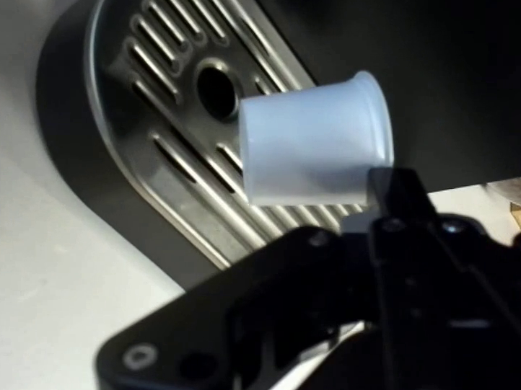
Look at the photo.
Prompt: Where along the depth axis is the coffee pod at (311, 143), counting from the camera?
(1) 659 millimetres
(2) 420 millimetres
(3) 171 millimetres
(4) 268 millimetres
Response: 3

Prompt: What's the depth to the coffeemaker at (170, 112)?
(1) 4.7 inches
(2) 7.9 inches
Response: 2

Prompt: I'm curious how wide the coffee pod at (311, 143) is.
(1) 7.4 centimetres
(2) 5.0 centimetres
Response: 2

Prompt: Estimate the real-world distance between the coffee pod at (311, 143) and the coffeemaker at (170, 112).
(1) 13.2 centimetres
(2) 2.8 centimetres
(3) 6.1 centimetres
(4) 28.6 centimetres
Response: 3

